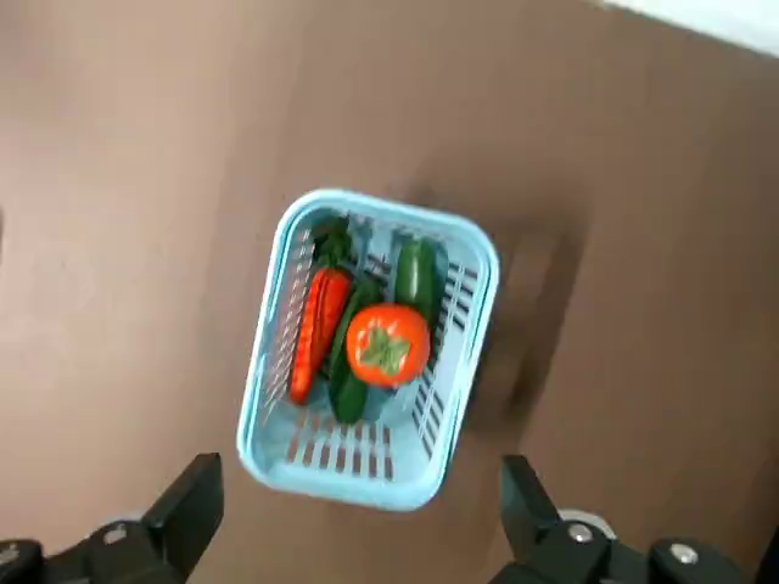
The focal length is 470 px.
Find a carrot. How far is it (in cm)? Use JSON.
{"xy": [318, 318], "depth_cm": 52.7}
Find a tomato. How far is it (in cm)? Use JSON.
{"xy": [388, 343], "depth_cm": 48.5}
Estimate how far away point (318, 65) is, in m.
0.521
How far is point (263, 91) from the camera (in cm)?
52.2
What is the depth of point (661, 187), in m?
0.567
